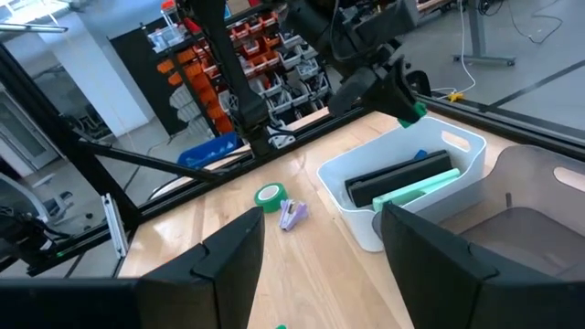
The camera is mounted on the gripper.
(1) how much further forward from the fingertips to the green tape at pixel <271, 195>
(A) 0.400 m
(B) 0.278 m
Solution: A
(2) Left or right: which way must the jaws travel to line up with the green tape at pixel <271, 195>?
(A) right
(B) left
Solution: B
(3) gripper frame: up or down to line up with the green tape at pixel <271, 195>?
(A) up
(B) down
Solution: B
